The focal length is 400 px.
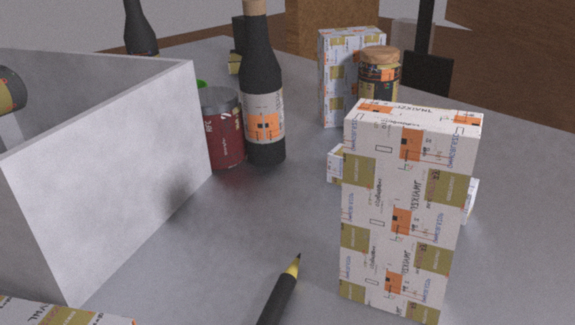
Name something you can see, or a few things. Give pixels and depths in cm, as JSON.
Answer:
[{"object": "box", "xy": [341, 69], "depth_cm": 64.9}, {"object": "jar", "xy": [223, 126], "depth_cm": 55.7}, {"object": "bottle", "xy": [261, 91], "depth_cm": 53.5}]

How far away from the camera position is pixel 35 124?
665 mm

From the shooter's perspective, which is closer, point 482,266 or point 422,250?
point 422,250

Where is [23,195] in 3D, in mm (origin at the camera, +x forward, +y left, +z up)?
(316, 209, -26)

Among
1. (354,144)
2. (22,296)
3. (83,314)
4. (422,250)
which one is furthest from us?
(22,296)

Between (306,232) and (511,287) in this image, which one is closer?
(511,287)

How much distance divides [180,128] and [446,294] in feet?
1.151

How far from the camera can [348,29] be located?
2.185ft

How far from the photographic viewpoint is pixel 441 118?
0.920ft

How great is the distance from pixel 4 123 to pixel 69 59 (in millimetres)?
206

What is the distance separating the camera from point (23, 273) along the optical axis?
0.376 m

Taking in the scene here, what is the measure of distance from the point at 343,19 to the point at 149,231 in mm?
1560

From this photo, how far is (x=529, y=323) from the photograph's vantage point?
351 millimetres

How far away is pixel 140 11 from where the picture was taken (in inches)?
29.28

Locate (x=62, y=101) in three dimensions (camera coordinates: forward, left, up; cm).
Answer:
(61.3, 34.5, 9.3)

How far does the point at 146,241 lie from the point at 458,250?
13.84 inches

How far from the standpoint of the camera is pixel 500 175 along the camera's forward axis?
55.1 cm

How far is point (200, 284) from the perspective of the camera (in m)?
0.407
